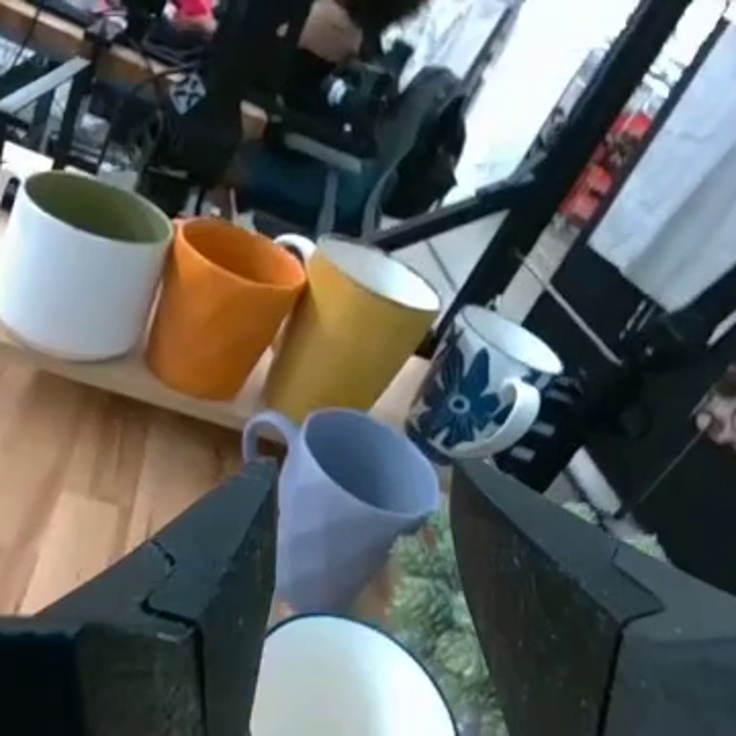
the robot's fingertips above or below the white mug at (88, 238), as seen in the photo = below
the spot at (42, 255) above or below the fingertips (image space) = above
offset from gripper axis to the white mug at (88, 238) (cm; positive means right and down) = (-13.7, 0.0)
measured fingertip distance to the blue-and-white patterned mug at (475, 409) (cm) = 38.5
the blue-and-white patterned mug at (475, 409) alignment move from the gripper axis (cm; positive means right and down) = (10.6, 13.2)
